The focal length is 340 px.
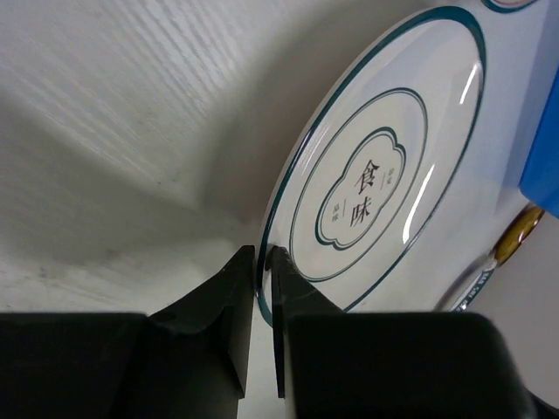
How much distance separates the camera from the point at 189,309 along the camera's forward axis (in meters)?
0.08

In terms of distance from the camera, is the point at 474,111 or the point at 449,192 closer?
the point at 474,111

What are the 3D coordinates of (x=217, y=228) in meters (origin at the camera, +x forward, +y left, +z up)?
(0.144, 0.027, -0.006)

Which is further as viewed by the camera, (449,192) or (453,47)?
(449,192)

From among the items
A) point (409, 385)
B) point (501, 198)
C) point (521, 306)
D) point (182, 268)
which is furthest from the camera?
point (521, 306)

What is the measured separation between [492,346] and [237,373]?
5.3 cm

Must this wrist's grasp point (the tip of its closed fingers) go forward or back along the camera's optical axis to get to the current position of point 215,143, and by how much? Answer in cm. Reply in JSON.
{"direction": "back", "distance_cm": 2.9}

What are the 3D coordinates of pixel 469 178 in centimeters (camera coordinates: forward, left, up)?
(32.0, -17.7, 3.4)

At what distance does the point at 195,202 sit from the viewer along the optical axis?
0.13 metres

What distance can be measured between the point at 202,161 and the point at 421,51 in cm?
11.3

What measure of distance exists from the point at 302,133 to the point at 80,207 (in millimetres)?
85

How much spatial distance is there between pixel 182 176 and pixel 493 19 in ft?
0.65

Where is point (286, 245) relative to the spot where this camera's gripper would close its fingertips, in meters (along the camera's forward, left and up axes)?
(0.020, -0.008, 0.001)

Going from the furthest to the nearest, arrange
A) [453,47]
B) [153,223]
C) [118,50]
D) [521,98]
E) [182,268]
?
[521,98], [453,47], [182,268], [153,223], [118,50]

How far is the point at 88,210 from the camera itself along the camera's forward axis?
10.6cm

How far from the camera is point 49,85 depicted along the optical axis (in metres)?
0.08

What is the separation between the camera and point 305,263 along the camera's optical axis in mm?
193

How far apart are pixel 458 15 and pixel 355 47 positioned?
0.219 feet

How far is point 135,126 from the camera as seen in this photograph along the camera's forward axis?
10.1 centimetres

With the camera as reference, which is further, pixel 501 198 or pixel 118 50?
pixel 501 198

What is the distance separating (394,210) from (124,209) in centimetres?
18.5

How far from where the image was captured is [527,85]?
0.938ft

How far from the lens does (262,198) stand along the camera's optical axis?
151mm

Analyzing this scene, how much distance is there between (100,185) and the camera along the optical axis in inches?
4.11

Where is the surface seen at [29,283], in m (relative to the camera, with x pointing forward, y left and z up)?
(0.107, 0.080, -0.022)

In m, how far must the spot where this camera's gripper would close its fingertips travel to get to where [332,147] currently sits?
0.06

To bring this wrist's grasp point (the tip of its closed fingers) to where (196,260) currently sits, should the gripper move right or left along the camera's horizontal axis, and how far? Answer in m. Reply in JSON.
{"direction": "left", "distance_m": 0.031}
